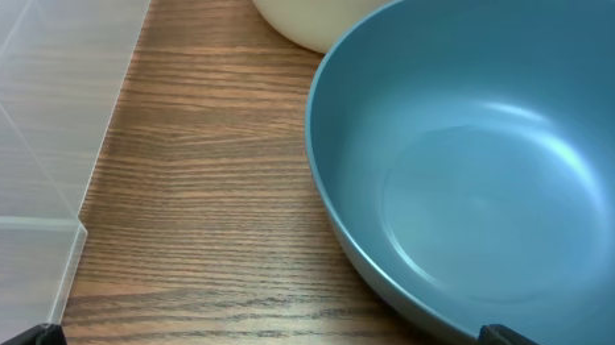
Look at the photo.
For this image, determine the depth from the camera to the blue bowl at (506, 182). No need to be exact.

22 centimeters

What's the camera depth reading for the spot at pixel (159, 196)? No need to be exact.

21 centimeters

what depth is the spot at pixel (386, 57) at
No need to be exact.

21 centimeters

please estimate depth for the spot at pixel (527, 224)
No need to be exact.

21 centimeters

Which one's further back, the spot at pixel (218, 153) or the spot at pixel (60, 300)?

The spot at pixel (218, 153)

